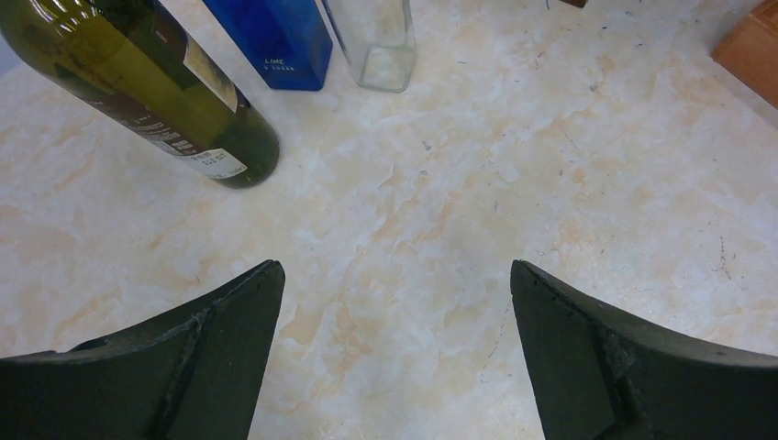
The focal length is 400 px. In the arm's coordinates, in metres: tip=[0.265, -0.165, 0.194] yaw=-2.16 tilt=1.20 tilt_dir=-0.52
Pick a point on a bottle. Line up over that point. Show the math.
Bottle: at (276, 29)
Where the gripper would land: (438, 313)
Gap right in the image ~ -0.112 m
Gap up in the image ~ 0.214 m
Image right, in the arm's axes = (cos(yaw), sin(yaw)) = (cos(-2.16), sin(-2.16)) = (-0.556, -0.831)
Image up, in the arm's axes = (-sin(yaw), cos(yaw)) = (0.831, -0.556)
Move = gap right * image right + gap up * image up = -0.112 * (-0.556, -0.831) + 0.214 * (0.831, -0.556) = (0.240, -0.026) m
Goal = tip + move = (0.265, -0.165) + (0.240, -0.026) = (0.505, -0.191) m
Length of the move = sqrt(0.240**2 + (-0.026)**2) = 0.241 m
Already lined up (within 0.02 m)? 0.241 >= 0.02, so no
